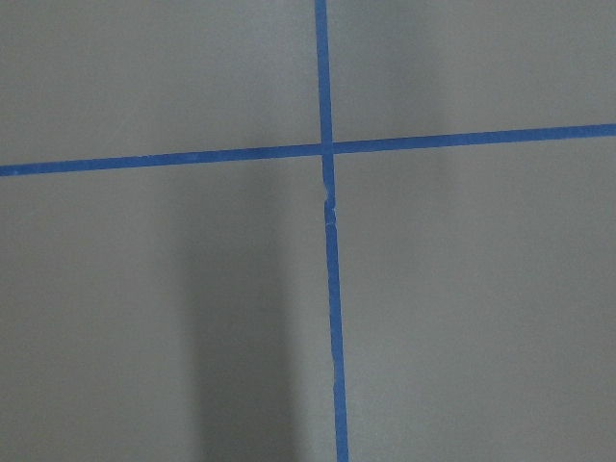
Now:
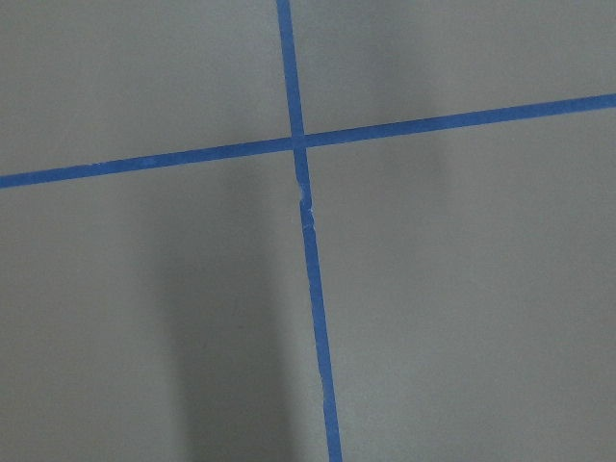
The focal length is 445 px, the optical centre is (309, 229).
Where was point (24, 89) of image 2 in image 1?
[86, 86]
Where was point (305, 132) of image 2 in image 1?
[333, 140]
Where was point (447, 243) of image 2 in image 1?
[454, 248]
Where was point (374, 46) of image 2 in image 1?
[400, 68]
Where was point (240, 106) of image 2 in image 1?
[277, 113]
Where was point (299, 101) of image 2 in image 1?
[330, 112]
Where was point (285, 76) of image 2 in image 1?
[319, 90]
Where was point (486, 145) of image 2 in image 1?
[494, 162]
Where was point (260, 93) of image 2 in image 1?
[295, 103]
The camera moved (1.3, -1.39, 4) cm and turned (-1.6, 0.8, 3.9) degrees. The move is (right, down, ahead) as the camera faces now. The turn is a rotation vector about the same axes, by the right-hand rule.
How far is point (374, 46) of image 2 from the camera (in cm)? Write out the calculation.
Match in image 1: (400, 68)
Lens distortion: small
With the camera's turn undone = (400, 68) rotated by (1.6, -0.8, -3.9) degrees = (383, 49)
Shift in x = 383 - 374 = 9 px, too small to triangulate
Depth by eye ≈ 34.0 cm
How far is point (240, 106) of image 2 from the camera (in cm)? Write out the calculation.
Match in image 1: (277, 113)
Lens distortion: small
With the camera's turn undone = (277, 113) rotated by (1.6, -0.8, -3.9) degrees = (262, 102)
Shift in x = 262 - 240 = 22 px
Pixels from centre = 262 - 309 = -47 px
Depth = (focal length · move right - pixels from centre · move ahead) / shift = (445 · 1.3 - (-47) · 4) / 22 = (578.5 - (-188)) / 22 = 766.5 / 22 = 34.8 cm
